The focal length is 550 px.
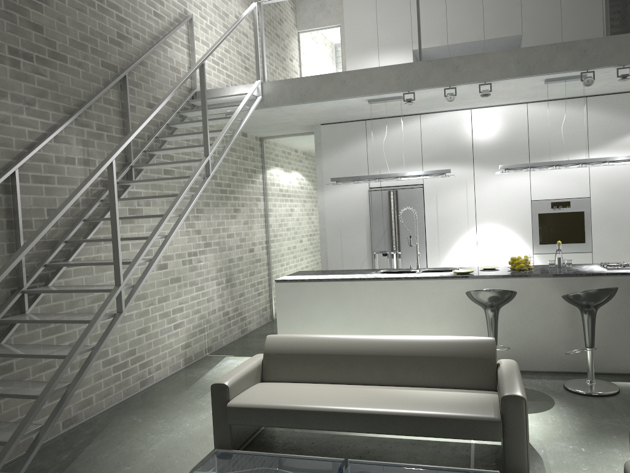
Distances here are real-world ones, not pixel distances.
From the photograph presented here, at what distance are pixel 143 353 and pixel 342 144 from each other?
157 inches

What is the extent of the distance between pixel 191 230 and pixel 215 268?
0.76 meters

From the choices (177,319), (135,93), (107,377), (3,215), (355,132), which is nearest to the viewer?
(3,215)

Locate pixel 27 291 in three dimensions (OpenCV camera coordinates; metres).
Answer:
(-2.14, 0.40, 4.05)

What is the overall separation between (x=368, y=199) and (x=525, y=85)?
2.57m

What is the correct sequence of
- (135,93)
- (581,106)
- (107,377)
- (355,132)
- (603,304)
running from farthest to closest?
(355,132), (581,106), (135,93), (107,377), (603,304)

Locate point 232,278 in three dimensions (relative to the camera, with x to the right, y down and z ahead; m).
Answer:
(-1.15, 0.59, 7.66)

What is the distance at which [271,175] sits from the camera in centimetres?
884

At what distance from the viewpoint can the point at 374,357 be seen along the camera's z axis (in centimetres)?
413

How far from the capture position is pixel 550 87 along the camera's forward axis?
20.5 feet

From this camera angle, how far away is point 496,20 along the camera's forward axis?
9122mm

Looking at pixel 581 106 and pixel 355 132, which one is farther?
pixel 355 132

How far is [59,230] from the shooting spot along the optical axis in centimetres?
455

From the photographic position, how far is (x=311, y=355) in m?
4.27

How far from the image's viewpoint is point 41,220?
4360 mm

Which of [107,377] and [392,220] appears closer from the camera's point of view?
[107,377]

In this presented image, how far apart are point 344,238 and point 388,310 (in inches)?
87.5

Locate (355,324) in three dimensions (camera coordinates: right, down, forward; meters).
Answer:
(0.44, 0.95, 5.92)

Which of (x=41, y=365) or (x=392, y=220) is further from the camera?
(x=392, y=220)

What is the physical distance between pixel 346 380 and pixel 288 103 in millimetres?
3550

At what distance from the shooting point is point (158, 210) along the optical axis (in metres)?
5.95

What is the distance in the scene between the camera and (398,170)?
7595mm

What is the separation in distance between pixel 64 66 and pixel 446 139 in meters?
4.77
